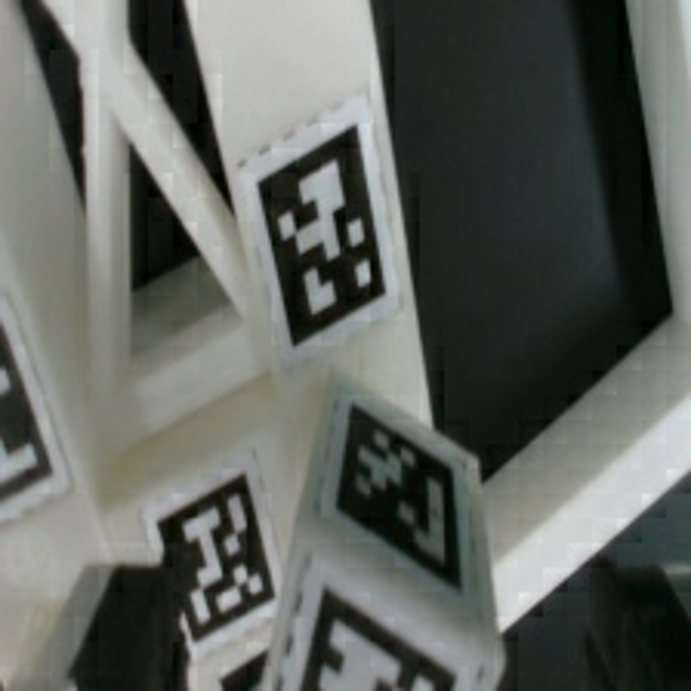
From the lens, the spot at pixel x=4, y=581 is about 105 millimeters away.
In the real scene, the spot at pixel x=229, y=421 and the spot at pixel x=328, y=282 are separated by 29 millimeters, point to point.
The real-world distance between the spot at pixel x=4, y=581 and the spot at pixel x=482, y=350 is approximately 174 millimeters.
